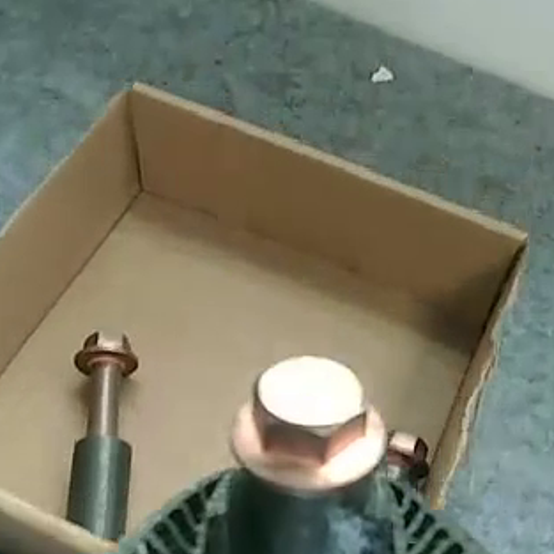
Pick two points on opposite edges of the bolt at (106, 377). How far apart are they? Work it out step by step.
True size ≈ 3.5 cm
Opposite edges: (106, 333), (106, 436)
Size in pixels = 436 − 333 = 103 px
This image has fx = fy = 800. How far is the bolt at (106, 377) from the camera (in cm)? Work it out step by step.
Depth = focal length × true size ÷ size in pixels = 800 × 3.5 ÷ 103 = 27.2 cm
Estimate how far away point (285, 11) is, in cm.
40.9
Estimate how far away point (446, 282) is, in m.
0.30
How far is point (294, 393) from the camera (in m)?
0.10
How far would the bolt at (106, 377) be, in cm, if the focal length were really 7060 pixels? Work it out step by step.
Depth = focal length × true size ÷ size in pixels = 7060 × 3.5 ÷ 103 = 239.9 cm
